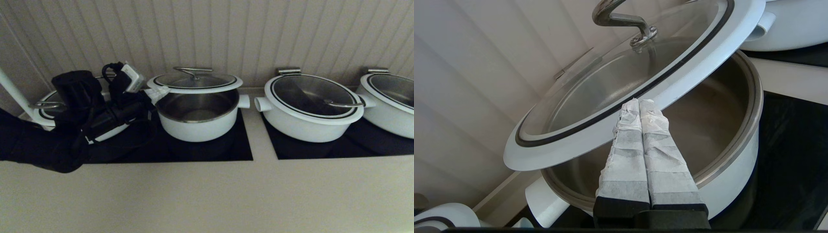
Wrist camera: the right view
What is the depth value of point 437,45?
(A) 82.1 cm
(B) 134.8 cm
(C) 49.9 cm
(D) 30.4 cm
D
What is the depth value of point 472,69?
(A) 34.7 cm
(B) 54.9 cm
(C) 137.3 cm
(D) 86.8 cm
A
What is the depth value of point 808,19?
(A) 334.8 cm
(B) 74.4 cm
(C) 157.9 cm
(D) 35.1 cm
D
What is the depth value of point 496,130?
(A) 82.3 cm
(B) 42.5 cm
B
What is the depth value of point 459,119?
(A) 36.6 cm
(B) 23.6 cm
A
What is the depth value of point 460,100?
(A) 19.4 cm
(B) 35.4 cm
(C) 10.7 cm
B
